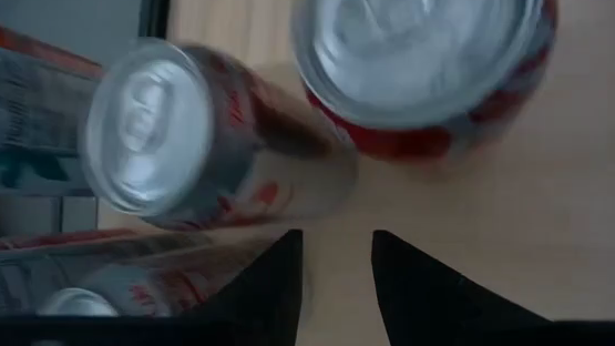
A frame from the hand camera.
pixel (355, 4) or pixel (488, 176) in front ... pixel (355, 4)
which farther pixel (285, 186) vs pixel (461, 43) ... pixel (285, 186)
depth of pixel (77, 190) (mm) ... 148
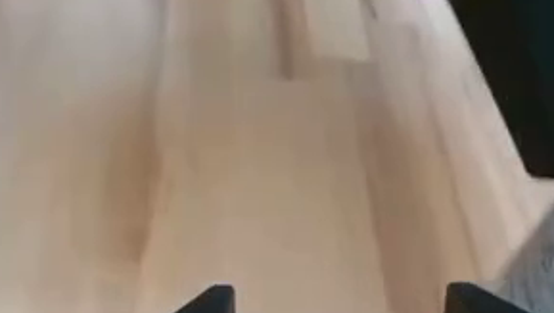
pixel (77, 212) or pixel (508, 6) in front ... pixel (508, 6)
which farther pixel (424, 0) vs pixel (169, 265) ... pixel (424, 0)
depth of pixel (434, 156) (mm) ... 353
